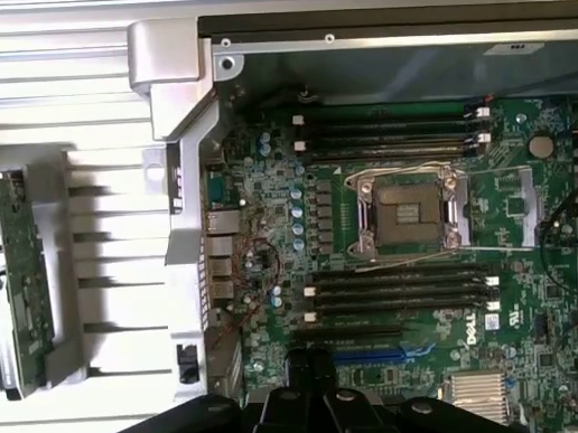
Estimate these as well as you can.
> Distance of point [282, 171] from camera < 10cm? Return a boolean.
false
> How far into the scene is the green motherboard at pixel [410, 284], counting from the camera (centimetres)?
approx. 36.5cm
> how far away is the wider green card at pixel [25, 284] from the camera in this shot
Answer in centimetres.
approx. 31.3cm
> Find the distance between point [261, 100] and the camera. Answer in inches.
approx. 13.1in
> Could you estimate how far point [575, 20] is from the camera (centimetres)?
approx. 22.8cm
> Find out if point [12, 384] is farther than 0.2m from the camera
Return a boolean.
true
